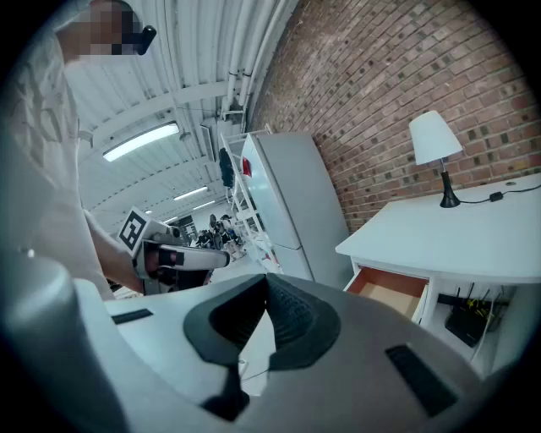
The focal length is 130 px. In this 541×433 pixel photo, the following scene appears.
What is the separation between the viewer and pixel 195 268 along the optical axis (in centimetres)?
16.5

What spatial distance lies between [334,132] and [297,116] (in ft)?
1.544

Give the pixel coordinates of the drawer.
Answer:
(390,293)

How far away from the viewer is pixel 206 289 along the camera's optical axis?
70 millimetres

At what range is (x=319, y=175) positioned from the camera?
969 millimetres

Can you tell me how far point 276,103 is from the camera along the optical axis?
1.254m

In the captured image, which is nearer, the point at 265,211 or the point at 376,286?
the point at 376,286

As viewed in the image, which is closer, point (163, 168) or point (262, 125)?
point (262, 125)

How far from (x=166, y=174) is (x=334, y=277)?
4256mm

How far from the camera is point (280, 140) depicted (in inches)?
34.88

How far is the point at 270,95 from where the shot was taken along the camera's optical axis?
127.3 cm

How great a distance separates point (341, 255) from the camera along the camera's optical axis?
96.8 centimetres

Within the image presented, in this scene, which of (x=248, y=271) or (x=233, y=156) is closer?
(x=233, y=156)

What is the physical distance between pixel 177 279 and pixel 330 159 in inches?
48.22

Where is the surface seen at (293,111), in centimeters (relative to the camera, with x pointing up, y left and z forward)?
(105.2, -25.8, 110.1)

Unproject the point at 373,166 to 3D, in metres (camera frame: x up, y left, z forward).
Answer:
(0.317, -0.705, 0.692)

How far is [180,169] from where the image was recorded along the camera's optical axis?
9.948 feet

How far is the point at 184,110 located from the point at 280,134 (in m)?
1.873
